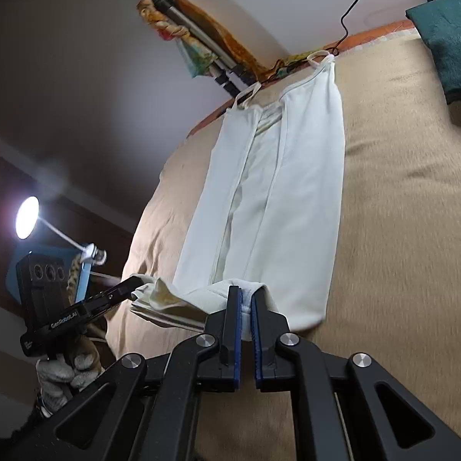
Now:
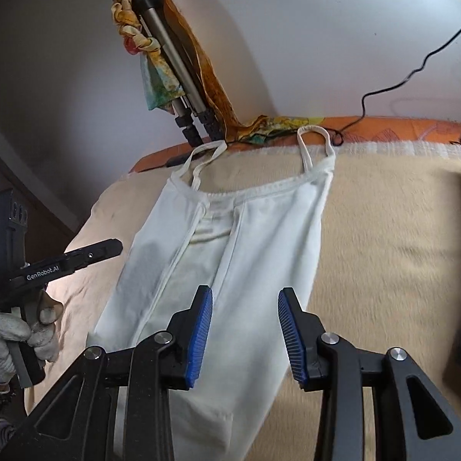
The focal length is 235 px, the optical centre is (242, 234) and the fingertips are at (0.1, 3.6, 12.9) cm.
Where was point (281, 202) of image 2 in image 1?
[308, 87]
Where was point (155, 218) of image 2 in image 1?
[224, 135]
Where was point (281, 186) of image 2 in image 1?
[305, 80]
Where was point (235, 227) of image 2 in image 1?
[283, 110]
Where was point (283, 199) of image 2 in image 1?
[309, 84]
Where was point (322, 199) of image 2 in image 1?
[332, 74]
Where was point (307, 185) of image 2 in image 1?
[321, 73]
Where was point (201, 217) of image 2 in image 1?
[259, 118]
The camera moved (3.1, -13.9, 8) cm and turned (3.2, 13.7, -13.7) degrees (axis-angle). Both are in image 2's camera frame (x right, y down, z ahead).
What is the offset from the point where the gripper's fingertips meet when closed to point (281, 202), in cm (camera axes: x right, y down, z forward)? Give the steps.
In image 1: (308, 87)
Lens distortion: too large to triangulate
Estimated depth ≈ 21.7 cm
Right of the camera = (x − centre x) × depth / focal length = (281 − 242) × 21.7 / 235 = 3.6 cm
Down from the camera = (y − centre y) × depth / focal length = (202 − 234) × 21.7 / 235 = -3.0 cm
Offset = (right, down, depth) − fingertips = (3.6, -3.0, 21.7) − (0.1, 3.6, 12.9) = (3.5, -6.6, 8.8) cm
If I closed now, would that point be between the fingertips? no
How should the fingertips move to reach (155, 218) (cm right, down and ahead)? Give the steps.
In image 1: (224, 135)
Lens distortion: too large to triangulate
Estimated depth ≈ 29.0 cm
Right of the camera ≈ -11.3 cm
Down from the camera ≈ -2.2 cm
Offset = (right, down, depth) − fingertips = (-11.3, -2.2, 29.0) − (0.1, 3.6, 12.9) = (-11.4, -5.8, 16.1) cm
If I closed now, would that point be between the fingertips? no
